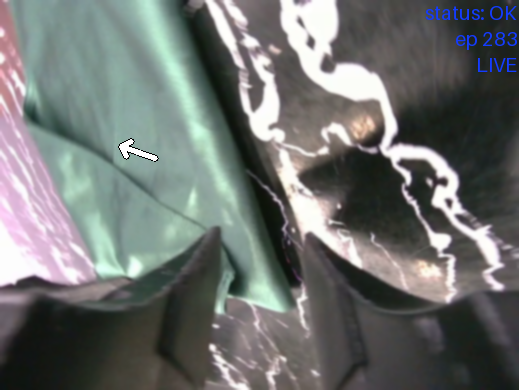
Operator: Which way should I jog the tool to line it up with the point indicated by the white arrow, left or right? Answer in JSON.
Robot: {"answer": "left"}
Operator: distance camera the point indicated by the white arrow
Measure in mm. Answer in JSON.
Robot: {"answer_mm": 237}
